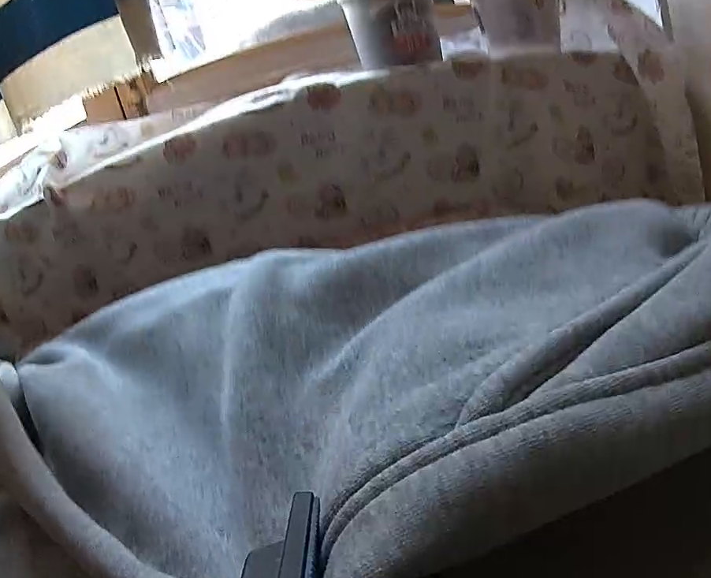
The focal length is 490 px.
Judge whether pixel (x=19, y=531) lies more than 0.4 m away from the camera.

No.

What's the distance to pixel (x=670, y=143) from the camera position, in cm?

39.8 cm.

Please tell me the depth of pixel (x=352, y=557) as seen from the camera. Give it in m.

0.080 m.

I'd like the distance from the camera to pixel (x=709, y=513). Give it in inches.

5.1 in.

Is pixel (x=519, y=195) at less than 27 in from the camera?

Yes.

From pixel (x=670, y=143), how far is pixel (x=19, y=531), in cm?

59.9 cm.

